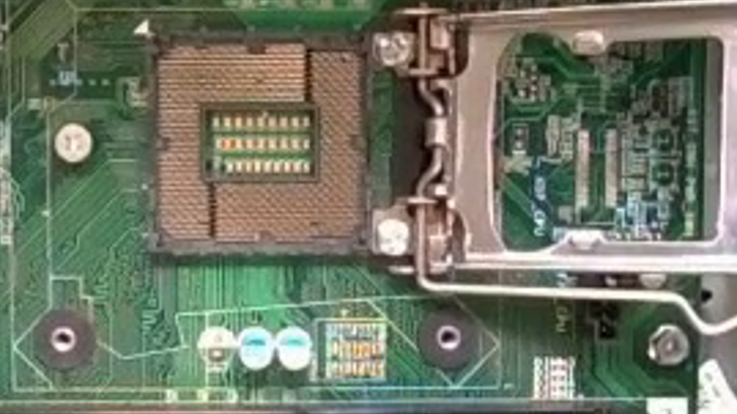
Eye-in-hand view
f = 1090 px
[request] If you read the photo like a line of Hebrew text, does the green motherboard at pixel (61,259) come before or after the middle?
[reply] after
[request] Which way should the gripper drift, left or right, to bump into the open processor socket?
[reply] left
